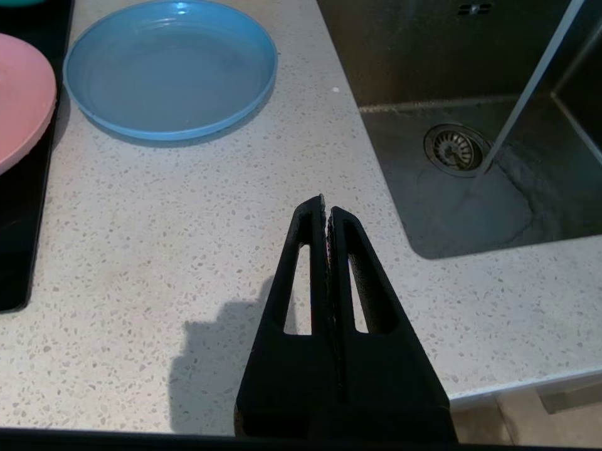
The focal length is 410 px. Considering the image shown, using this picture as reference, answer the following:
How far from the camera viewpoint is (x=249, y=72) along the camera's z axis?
40.3cm

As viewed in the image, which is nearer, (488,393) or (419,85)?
(488,393)

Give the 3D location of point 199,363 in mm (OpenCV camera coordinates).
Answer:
(-65, 89, 257)

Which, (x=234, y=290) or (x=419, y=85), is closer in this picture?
(x=234, y=290)

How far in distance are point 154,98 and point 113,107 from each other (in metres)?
0.04

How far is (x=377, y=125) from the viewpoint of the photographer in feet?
2.29

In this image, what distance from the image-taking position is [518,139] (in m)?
0.72

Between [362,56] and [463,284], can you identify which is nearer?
[463,284]

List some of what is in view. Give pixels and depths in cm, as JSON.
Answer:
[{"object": "plates", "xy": [170, 69], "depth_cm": 40.1}]

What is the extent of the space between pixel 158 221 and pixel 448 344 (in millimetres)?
227

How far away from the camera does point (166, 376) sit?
25.1cm

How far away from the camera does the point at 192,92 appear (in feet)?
1.27

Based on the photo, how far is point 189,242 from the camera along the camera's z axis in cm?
30.1

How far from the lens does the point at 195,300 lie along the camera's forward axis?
0.912 feet

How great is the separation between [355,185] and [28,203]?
0.850ft

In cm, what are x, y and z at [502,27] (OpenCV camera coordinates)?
(30.7, -30.2, 63.4)

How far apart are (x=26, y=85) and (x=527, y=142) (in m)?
0.73

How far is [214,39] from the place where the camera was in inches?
16.94
